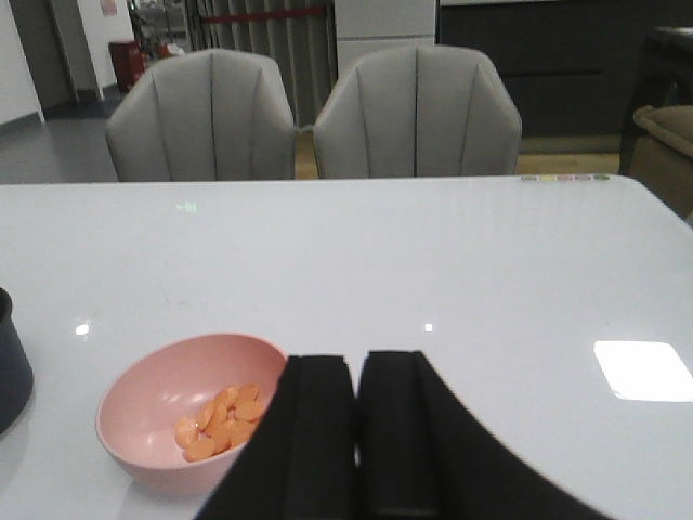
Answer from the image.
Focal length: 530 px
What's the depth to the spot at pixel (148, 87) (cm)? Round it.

137 cm.

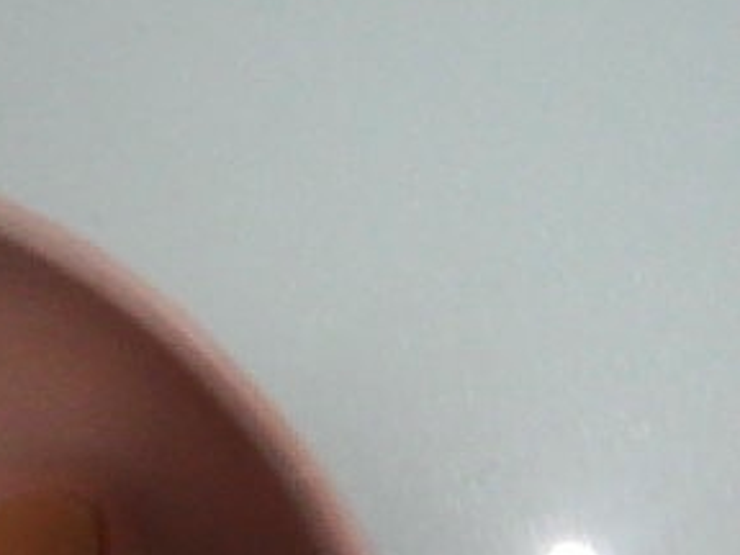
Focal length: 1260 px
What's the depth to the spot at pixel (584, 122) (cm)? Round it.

41 cm.

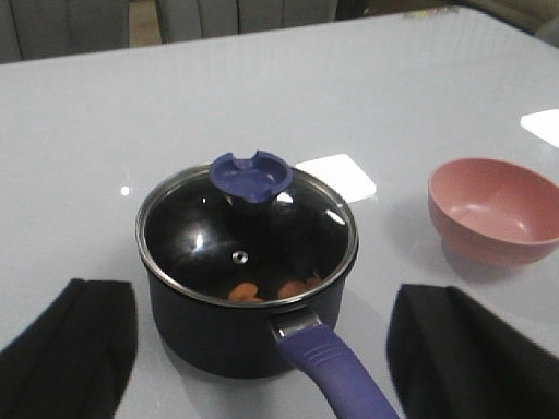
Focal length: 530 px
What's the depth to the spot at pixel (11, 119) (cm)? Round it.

68 cm.

